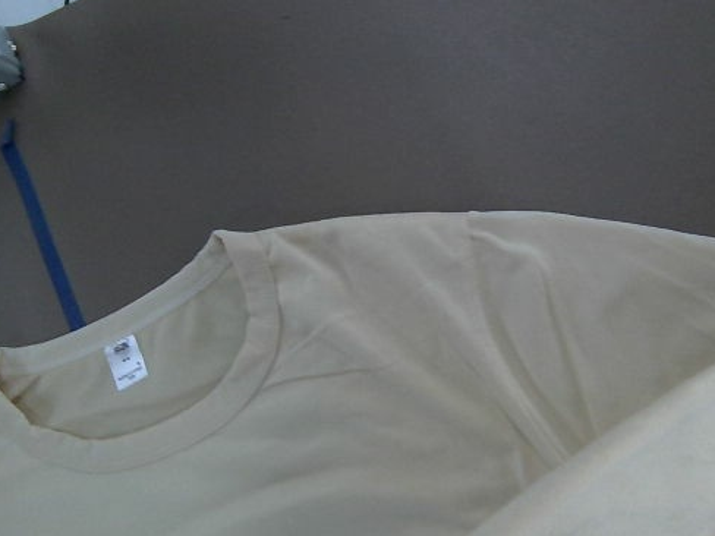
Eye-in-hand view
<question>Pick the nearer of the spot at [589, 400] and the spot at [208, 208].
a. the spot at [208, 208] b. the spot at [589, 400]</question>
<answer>b</answer>
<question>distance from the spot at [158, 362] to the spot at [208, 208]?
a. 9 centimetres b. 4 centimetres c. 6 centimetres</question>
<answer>a</answer>
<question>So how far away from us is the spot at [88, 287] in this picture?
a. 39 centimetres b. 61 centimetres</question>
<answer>a</answer>
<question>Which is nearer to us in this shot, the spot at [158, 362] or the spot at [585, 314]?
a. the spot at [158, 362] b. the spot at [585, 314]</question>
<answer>b</answer>
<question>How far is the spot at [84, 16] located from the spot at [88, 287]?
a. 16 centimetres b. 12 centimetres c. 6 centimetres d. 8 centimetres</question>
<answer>a</answer>
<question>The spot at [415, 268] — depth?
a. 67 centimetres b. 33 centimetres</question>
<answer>b</answer>
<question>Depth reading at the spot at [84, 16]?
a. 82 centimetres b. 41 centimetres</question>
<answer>b</answer>
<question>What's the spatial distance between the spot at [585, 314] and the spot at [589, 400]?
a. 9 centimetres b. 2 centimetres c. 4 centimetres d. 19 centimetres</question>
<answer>c</answer>
